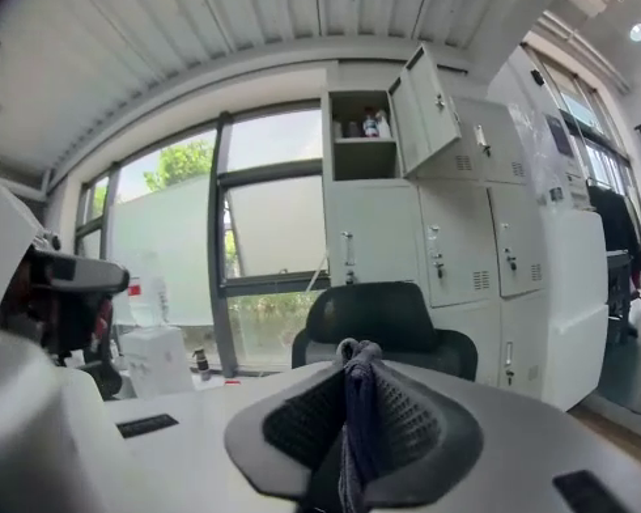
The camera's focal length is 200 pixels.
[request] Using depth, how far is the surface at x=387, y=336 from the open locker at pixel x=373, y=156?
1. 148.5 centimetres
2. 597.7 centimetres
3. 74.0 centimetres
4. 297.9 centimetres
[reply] 3
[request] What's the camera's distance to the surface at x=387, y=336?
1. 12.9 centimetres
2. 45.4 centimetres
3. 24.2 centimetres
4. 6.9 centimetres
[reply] 2
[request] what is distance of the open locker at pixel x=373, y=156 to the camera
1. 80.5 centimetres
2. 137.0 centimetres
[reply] 1
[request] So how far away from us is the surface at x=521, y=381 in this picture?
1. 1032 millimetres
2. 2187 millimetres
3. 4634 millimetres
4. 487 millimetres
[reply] 4
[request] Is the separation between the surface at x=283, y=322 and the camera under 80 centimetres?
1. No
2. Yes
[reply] 1
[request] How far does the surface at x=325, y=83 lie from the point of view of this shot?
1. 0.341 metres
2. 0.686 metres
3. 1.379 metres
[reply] 3
